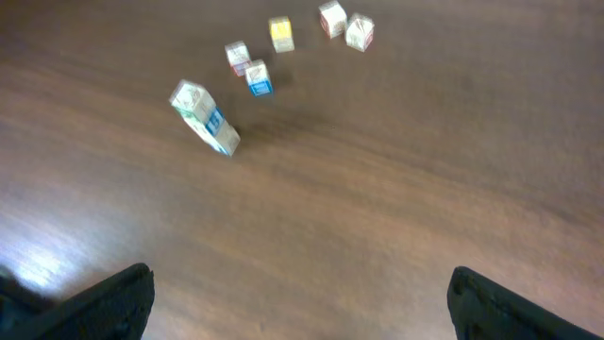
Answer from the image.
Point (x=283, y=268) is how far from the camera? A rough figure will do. Maybe 15 inches.
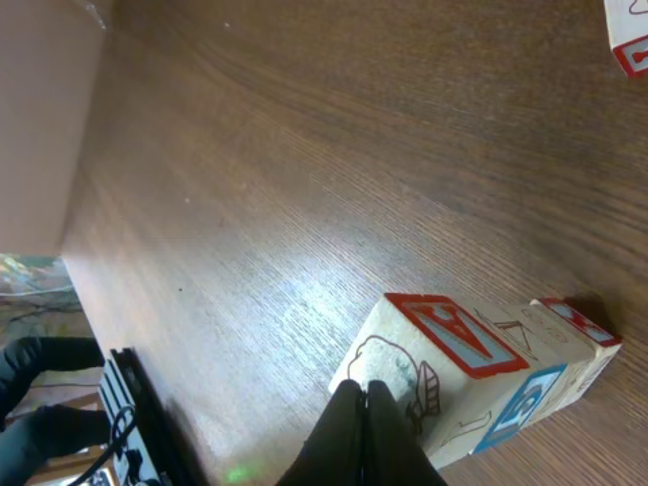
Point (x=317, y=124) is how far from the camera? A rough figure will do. Maybe 12 inches.
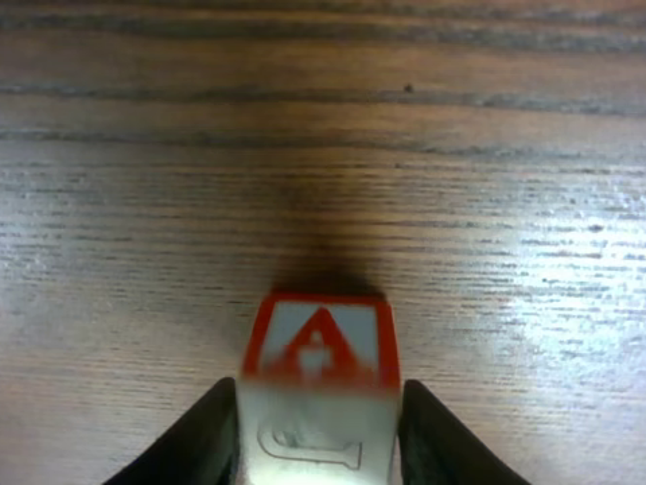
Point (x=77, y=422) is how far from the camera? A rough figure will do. Maybe 5 inches.
